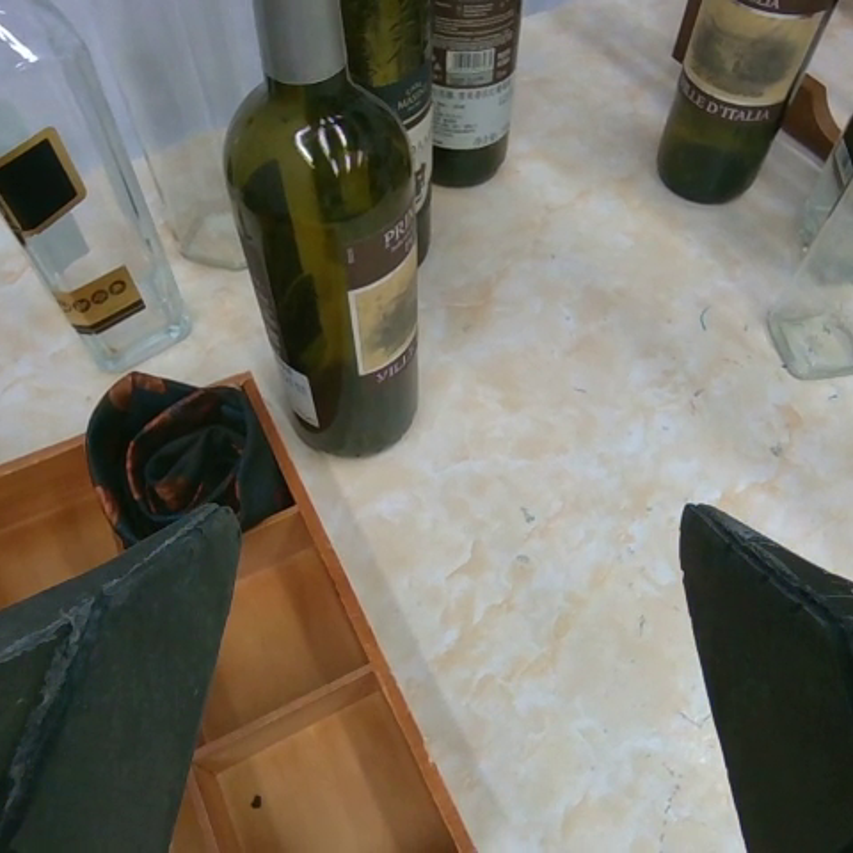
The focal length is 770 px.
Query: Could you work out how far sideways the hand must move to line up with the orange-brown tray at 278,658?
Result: Should be 8.7 centimetres left.
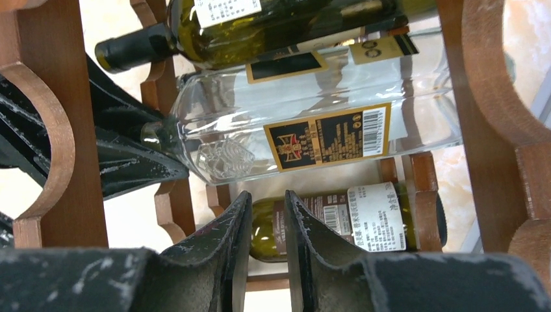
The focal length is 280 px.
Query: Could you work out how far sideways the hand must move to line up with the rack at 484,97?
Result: Should be 8.4 centimetres right.
